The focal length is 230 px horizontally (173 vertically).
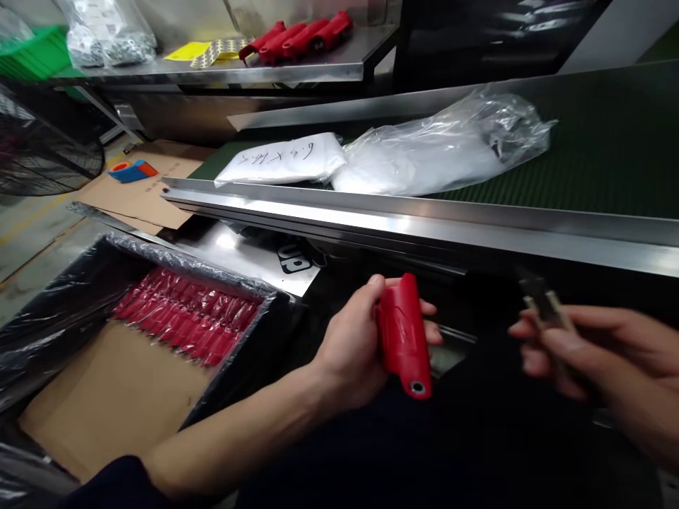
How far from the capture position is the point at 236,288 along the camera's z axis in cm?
37.7

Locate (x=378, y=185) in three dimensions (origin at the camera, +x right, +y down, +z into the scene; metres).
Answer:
(0.053, -0.129, 0.328)

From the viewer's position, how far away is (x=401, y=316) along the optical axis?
20.1 cm

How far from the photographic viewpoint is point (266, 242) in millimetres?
640

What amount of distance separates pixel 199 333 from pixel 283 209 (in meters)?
0.43

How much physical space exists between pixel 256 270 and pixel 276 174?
0.34 metres

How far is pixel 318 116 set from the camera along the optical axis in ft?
1.78

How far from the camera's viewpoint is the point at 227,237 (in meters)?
0.66

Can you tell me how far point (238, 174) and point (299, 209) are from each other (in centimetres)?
14.7

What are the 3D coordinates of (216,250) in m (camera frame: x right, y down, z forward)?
(-0.375, -0.018, 0.645)

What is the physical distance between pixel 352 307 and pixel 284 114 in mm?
661

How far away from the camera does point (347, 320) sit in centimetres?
17.4

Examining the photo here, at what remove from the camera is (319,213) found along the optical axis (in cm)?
34.4

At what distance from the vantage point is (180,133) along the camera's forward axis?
2.545 feet

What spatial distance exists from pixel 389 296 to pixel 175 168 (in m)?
0.95

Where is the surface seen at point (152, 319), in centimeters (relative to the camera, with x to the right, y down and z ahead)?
(-47.2, 22.0, 51.4)

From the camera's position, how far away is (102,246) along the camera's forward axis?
462 millimetres

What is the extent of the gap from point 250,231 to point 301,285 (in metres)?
0.28
